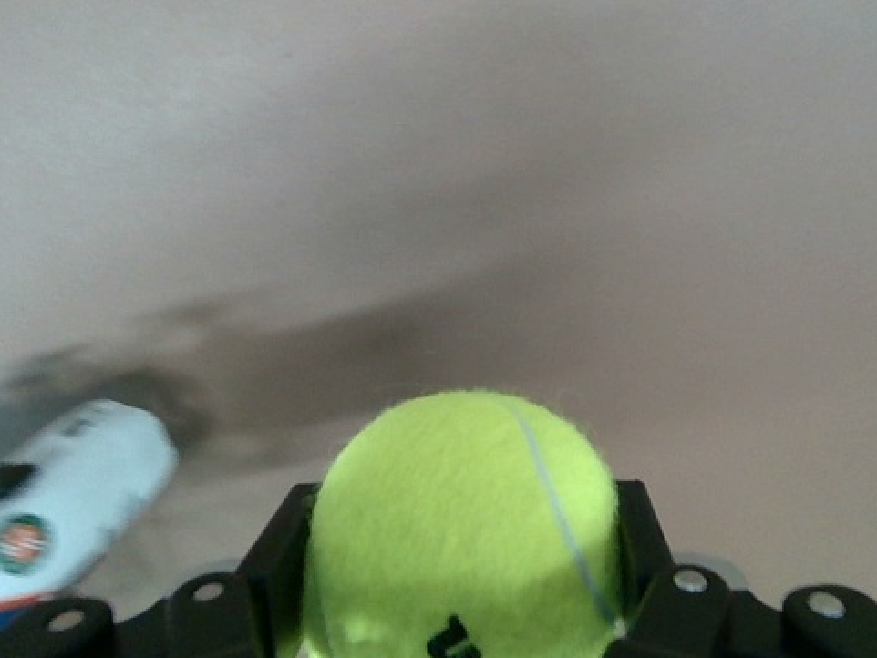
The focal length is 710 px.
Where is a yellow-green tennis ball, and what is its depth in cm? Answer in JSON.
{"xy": [464, 555], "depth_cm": 11.7}
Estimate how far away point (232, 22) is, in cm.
39.5
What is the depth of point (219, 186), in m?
0.440
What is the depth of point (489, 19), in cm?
37.1
